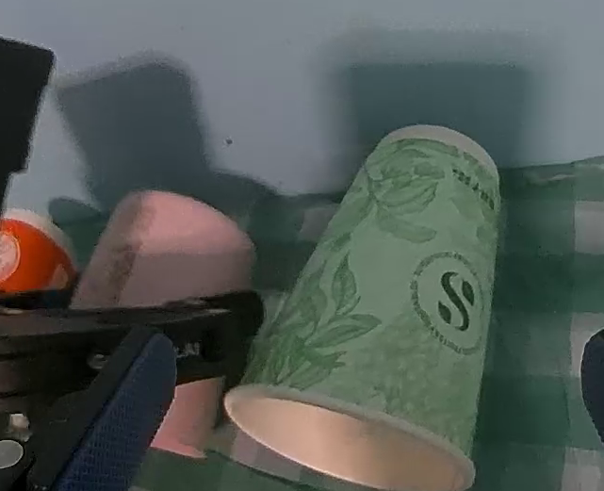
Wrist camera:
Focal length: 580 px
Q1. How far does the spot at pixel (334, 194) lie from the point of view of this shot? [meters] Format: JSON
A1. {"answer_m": 0.314}

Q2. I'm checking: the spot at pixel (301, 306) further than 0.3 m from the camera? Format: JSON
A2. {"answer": false}

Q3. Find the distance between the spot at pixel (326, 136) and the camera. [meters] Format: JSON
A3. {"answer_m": 0.281}

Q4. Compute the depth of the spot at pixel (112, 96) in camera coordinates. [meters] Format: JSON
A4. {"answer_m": 0.285}

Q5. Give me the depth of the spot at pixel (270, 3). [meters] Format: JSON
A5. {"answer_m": 0.221}

